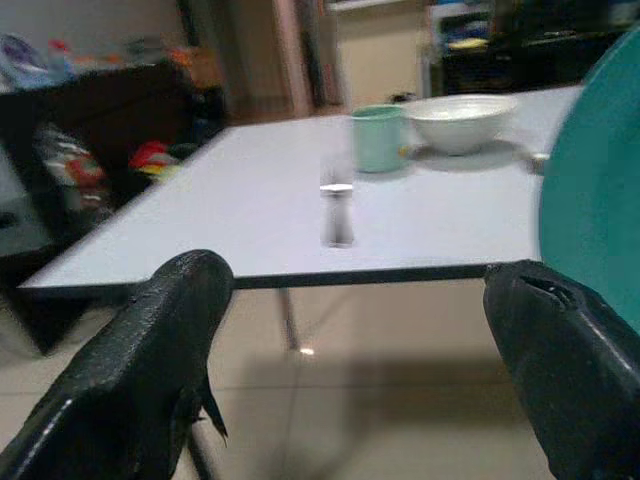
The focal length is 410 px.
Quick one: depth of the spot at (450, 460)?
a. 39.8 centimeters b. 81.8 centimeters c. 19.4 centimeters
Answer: b.
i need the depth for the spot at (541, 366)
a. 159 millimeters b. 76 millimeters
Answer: b.
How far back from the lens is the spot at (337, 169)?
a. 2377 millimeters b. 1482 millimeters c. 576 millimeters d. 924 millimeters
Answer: c.
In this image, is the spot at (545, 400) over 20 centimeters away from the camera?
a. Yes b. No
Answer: b.
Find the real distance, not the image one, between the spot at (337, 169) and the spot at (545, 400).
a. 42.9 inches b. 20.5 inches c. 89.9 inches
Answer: b.
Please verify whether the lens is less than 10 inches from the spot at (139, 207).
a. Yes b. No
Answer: b.
